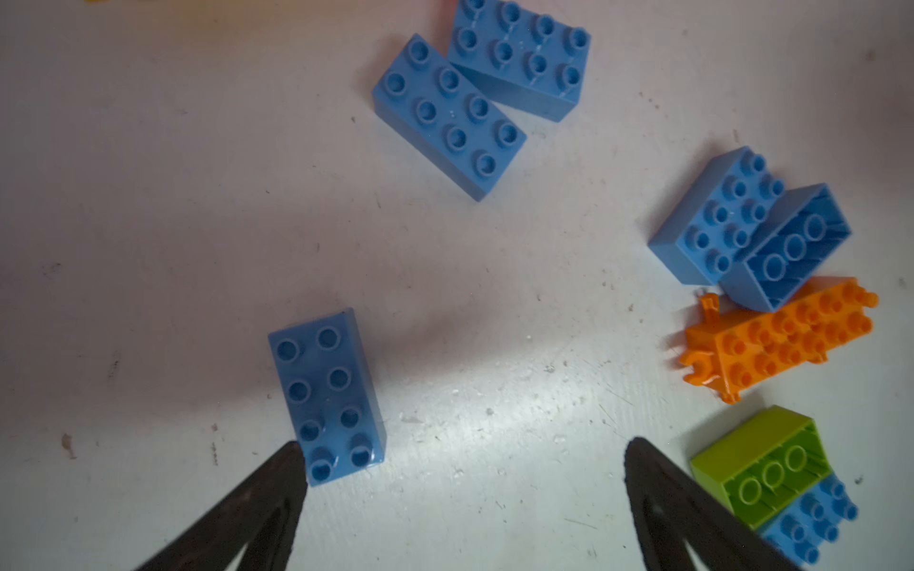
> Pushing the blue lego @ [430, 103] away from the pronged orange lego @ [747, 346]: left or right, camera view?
left
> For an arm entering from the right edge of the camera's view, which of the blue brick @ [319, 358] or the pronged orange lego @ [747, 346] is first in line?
the pronged orange lego
